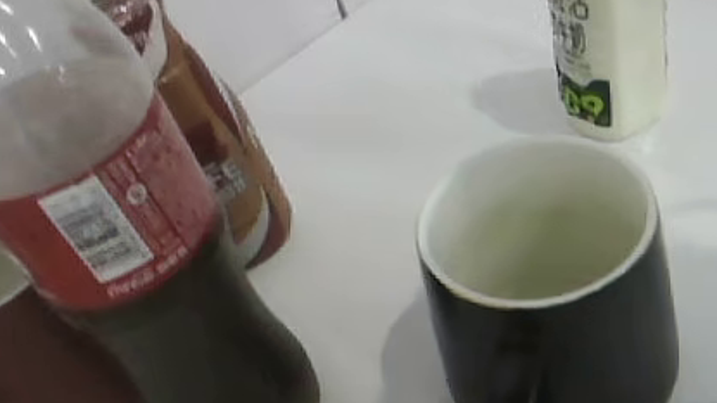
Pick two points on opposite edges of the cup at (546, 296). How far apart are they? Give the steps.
Actual size ≈ 8.0 cm
Opposite edges: (435, 325), (666, 267)
Size in the image = sqrt((666 - 435)^2 + (325 - 267)^2) = 238 px
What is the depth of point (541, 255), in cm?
32.3
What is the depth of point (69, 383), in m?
0.33
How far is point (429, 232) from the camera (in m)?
0.28
